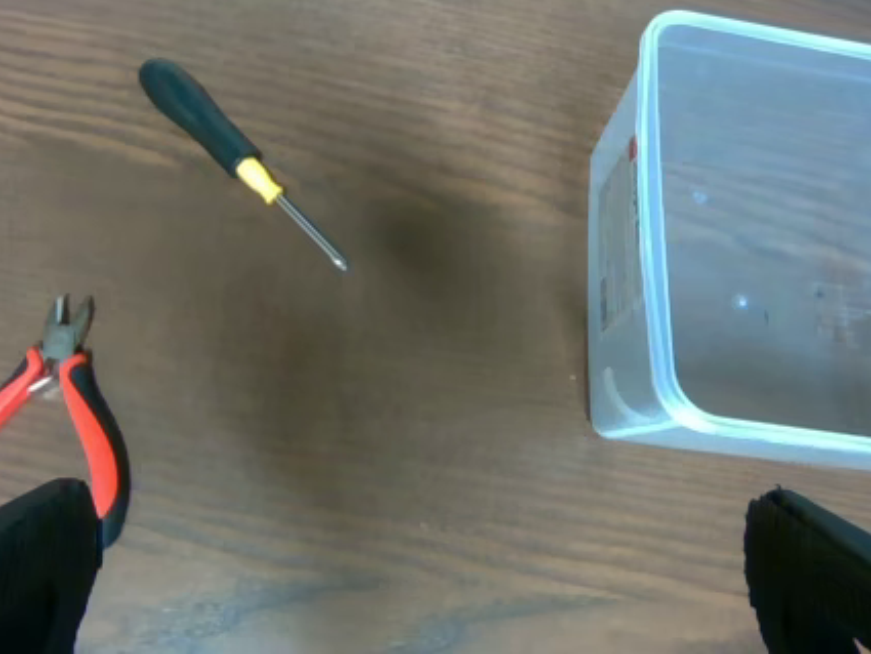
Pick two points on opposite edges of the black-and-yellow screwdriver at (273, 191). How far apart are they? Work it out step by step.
Actual span: about 15.4 cm
Edges: (145, 63), (348, 266)
Span in pixels = sqrt((348 - 145)^2 + (266 - 63)^2) = 287 px
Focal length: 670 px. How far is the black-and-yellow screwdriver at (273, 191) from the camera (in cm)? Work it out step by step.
Depth = focal length * actual span / span in pixels = 670 * 15.4 / 287 = 36.0 cm
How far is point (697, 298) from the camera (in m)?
0.351
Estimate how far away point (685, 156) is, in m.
0.380
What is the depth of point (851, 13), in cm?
45.3
